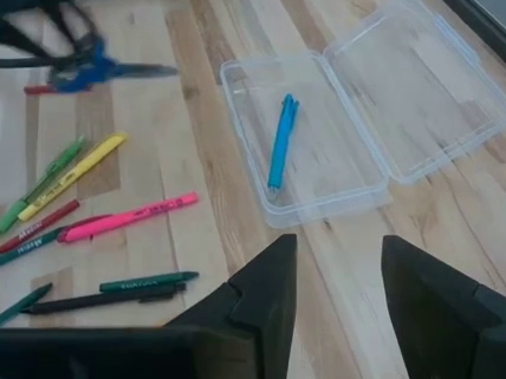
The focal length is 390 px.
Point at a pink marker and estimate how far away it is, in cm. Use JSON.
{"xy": [106, 222], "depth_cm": 37.8}
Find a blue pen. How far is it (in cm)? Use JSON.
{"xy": [291, 104], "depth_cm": 45.0}
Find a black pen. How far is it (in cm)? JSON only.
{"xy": [146, 294], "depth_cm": 34.0}
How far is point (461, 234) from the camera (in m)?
0.367
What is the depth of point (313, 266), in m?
0.355
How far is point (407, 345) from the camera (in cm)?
8.7
